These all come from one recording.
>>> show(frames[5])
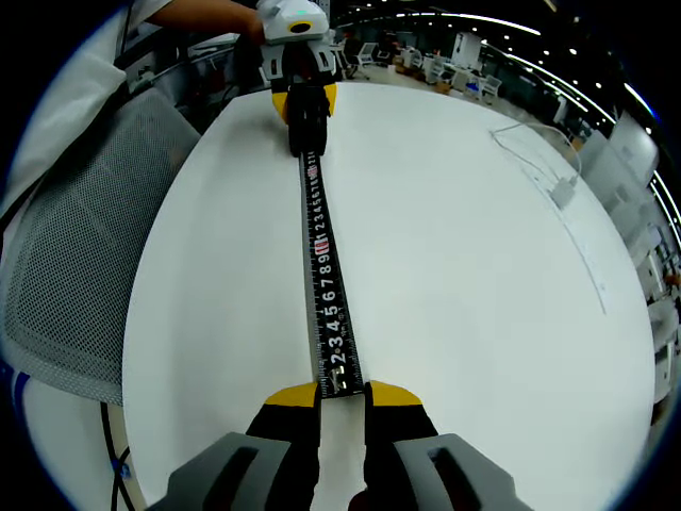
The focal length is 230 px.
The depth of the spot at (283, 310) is one hundred forty-four millimetres.
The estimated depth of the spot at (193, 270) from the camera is one hundred fifty-four millimetres.
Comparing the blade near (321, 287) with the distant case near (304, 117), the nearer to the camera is the blade.
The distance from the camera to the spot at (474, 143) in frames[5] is three hundred three millimetres.
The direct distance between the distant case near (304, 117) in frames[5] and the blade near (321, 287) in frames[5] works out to one hundred eighty-seven millimetres.
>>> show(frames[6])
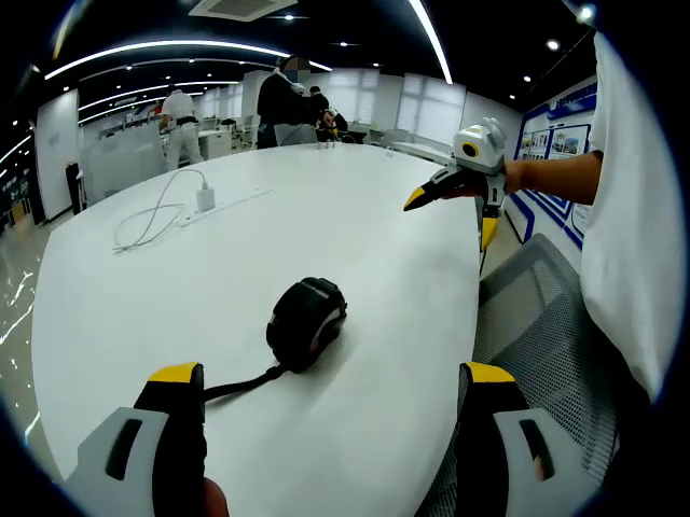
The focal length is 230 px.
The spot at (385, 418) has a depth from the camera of one hundred eighty-five millimetres.
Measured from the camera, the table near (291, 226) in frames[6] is four hundred fifty-seven millimetres away.
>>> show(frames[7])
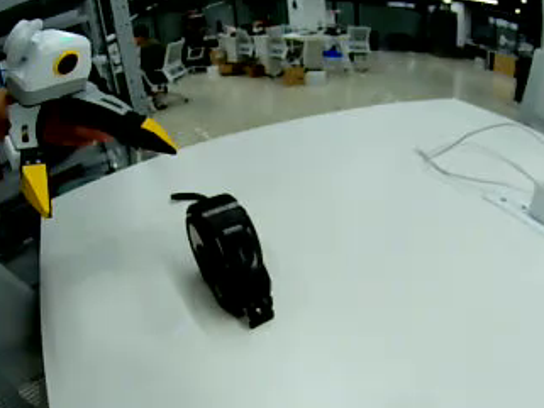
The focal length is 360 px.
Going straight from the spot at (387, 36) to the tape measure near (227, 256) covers five thousand eight hundred sixty-five millimetres.
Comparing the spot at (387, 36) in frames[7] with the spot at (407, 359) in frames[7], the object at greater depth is the spot at (387, 36) in frames[7].
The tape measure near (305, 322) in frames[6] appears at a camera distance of one hundred eighty-two millimetres.
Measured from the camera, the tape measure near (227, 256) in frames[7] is two hundred seventy millimetres away.
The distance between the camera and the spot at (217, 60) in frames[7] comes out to four thousand six hundred ninety-three millimetres.
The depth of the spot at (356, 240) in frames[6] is four hundred forty-four millimetres.
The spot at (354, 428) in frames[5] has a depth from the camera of one hundred nine millimetres.
